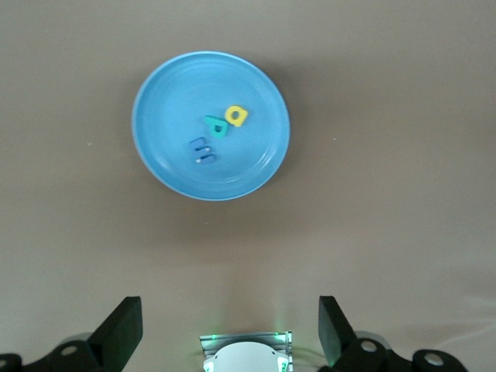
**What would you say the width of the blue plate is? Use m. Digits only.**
0.194

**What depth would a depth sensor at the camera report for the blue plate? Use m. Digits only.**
0.368

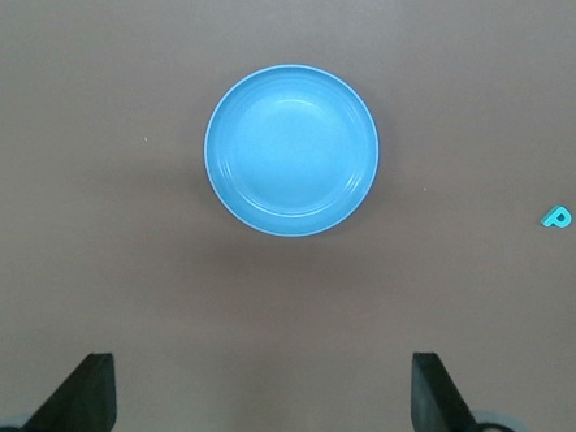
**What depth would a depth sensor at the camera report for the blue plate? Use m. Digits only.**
0.584

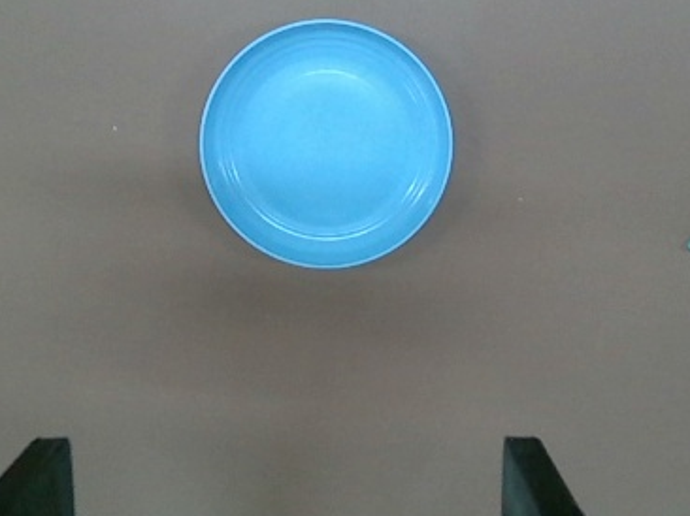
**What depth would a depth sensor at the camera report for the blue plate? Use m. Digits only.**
0.583

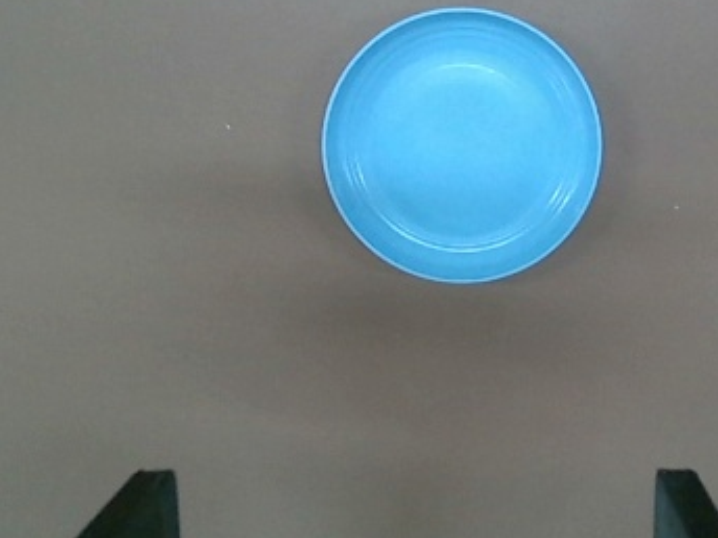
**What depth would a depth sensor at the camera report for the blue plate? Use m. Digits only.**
0.584

